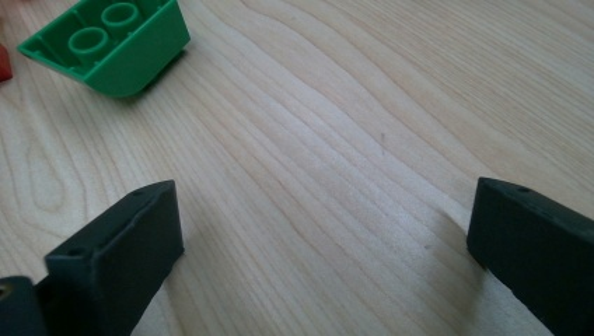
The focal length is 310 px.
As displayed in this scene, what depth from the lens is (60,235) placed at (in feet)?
0.322

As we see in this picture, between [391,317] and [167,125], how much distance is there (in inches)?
4.03

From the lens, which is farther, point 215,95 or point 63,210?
point 215,95

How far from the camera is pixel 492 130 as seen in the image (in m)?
0.116

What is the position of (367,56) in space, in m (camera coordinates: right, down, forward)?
(0.031, -0.049, 0.134)

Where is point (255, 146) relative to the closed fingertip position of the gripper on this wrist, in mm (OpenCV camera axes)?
(-24, -15, 1)

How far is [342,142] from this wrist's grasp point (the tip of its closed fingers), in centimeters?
1.8

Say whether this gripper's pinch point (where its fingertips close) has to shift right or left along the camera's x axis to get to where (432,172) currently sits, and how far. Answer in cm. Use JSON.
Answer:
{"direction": "right", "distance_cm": 3.9}

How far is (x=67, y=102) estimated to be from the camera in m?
0.123

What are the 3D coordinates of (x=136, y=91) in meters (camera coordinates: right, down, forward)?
(-0.063, -0.030, 0.119)

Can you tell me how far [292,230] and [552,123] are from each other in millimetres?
109

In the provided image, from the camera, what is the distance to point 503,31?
0.142 meters

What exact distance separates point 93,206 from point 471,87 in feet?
0.496

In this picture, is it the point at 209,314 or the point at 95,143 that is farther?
the point at 95,143

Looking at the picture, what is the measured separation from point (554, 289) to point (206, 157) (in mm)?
102

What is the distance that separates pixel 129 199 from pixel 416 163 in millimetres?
92

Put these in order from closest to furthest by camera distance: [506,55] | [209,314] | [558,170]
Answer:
[209,314] < [558,170] < [506,55]

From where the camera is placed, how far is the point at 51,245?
0.318ft

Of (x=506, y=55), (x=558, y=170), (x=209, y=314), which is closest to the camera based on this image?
(x=209, y=314)

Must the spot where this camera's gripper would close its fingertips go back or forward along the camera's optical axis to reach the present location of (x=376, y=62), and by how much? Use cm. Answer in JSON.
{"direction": "forward", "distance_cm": 2.1}

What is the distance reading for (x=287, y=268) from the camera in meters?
0.093

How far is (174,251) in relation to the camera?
0.083 m

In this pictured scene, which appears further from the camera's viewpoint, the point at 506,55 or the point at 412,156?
the point at 506,55

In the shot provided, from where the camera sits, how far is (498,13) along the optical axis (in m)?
0.148

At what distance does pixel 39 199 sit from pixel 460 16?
0.193m

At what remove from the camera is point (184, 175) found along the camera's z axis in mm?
108

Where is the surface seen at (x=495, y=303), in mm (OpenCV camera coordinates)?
(58, 39, 88)
